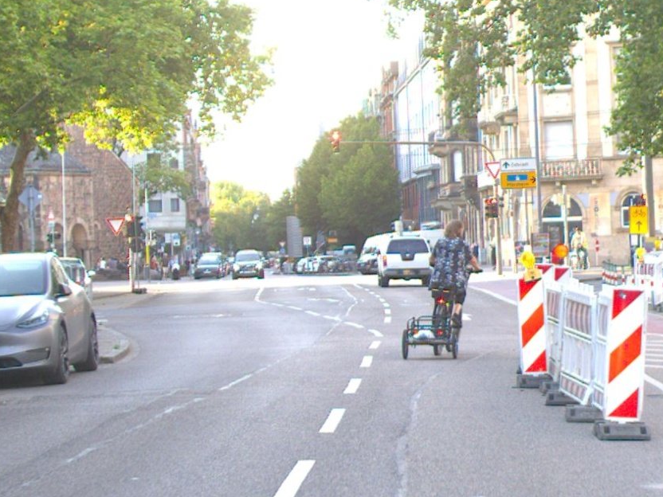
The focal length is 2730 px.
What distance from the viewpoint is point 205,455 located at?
19398mm

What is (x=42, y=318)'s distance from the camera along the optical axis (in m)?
32.1

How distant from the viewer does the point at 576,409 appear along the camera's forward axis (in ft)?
80.8

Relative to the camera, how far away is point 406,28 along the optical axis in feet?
233

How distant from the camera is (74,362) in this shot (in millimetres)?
32132

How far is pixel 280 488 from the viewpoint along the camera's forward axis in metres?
16.7

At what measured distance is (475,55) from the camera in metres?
72.7

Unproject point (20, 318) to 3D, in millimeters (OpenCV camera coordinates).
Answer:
(-3644, 820, 32203)

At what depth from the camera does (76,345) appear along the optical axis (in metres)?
32.2

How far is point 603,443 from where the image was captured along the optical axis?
67.4 ft
